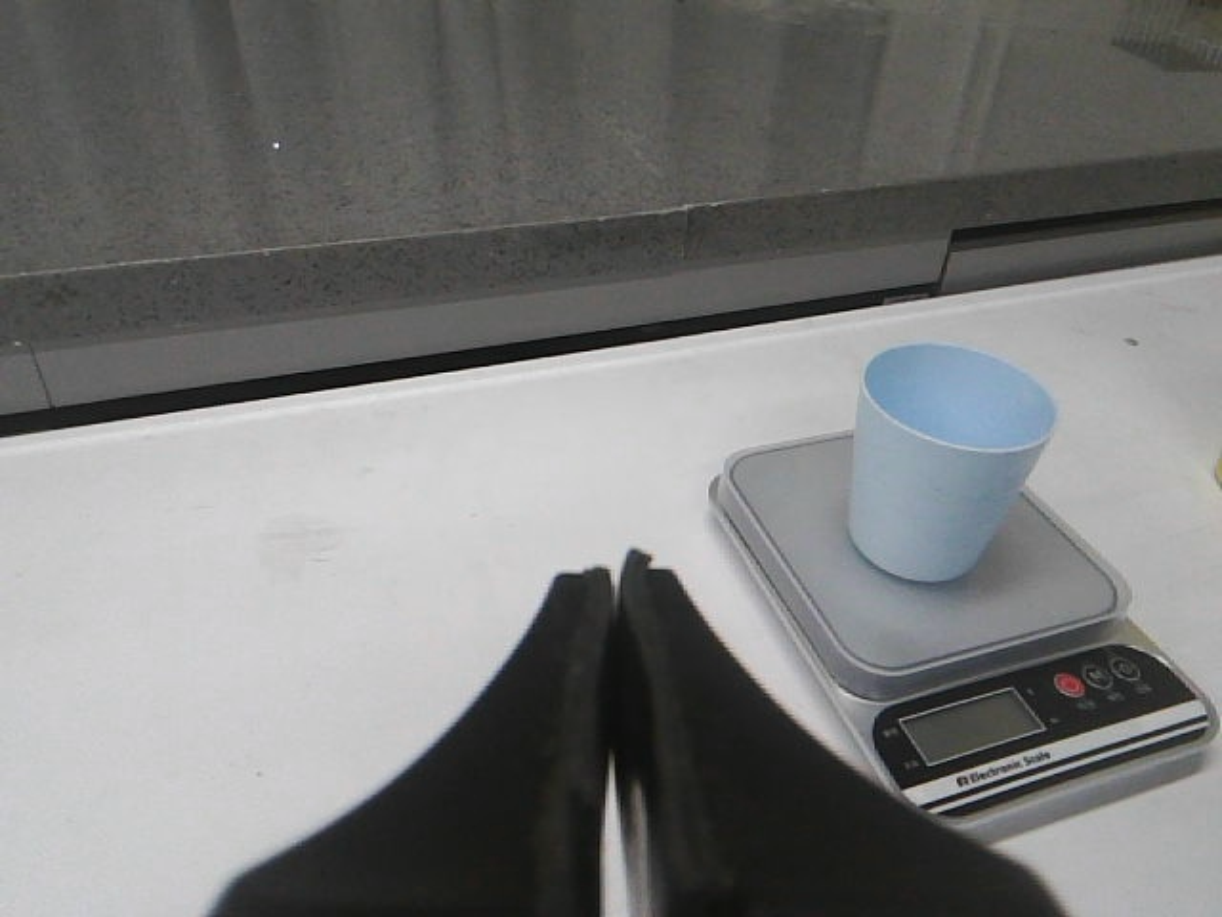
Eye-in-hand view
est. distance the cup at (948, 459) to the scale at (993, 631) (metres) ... 0.09
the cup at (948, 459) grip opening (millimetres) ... 66
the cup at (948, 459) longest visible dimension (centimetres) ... 10
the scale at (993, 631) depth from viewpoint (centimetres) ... 39
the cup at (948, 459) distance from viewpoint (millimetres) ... 354
